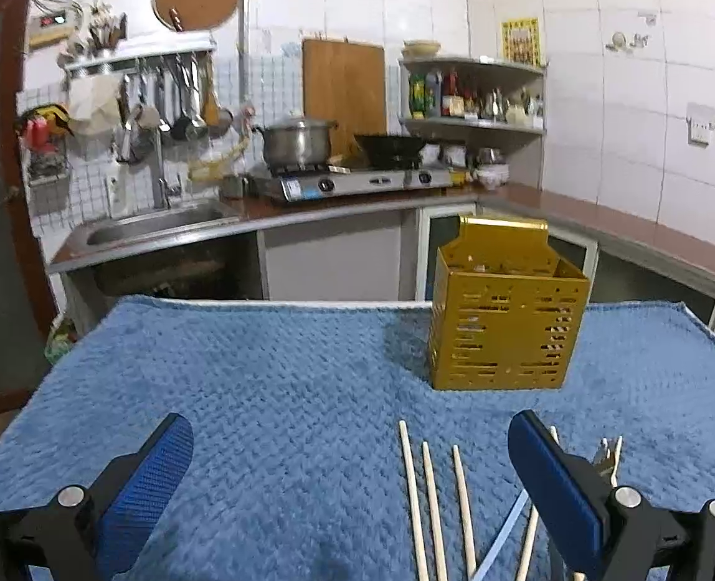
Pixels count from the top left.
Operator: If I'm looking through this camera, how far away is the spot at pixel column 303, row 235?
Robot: It's about 1.2 meters away.
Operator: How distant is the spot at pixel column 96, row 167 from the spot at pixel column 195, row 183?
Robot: roughly 0.4 meters
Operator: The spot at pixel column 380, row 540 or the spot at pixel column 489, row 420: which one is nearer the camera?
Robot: I'd say the spot at pixel column 380, row 540.
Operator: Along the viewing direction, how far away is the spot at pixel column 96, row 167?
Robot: Its depth is about 1.2 meters.
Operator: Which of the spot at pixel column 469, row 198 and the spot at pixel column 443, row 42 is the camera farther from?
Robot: Probably the spot at pixel column 443, row 42.
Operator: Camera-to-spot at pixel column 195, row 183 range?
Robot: That's 1.4 meters.
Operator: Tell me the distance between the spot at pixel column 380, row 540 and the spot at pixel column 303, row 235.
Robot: Around 1.1 meters.
